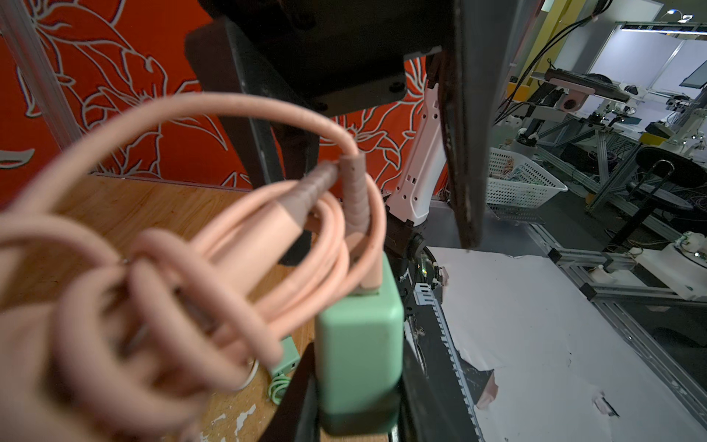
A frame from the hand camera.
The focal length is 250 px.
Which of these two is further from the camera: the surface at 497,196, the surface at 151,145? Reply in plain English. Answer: Of the surface at 497,196 and the surface at 151,145, the one sitting further away is the surface at 497,196.
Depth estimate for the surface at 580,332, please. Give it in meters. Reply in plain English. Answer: Relative to the camera, the surface at 580,332 sits at a depth of 0.486 metres.
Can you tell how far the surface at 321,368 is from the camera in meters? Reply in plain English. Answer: Along the camera's viewing axis, the surface at 321,368 is 0.069 metres out.
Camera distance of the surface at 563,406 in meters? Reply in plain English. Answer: The range from the camera to the surface at 563,406 is 0.374 metres.
